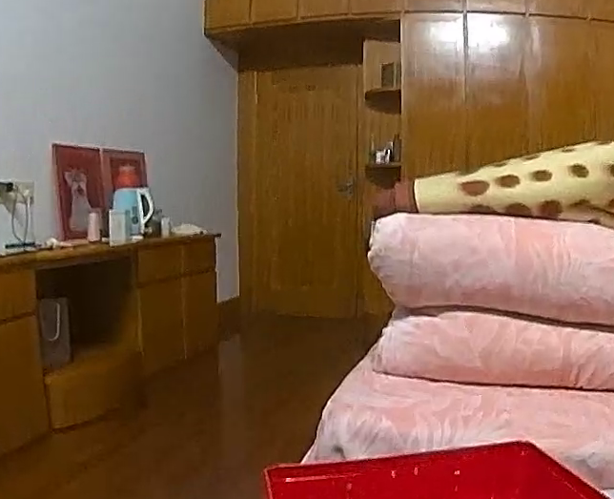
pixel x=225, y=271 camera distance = 4.10 m.
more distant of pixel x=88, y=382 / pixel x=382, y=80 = Pixel x=382, y=80.
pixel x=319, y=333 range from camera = 3.53 m.
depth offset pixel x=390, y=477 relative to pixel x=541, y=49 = -2.70 m.
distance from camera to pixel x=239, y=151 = 4.28 m.
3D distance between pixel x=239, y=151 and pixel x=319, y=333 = 1.56 m.
